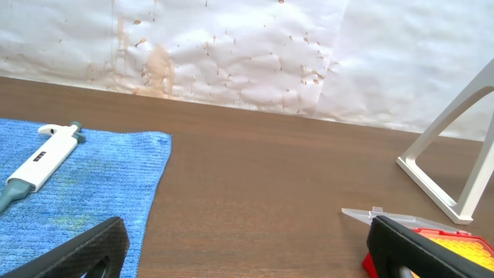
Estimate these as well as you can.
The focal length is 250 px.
required lateral move for the blue cloth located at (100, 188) = left
forward distance from fingertips along the tool axis to the blue cloth = 0.178m
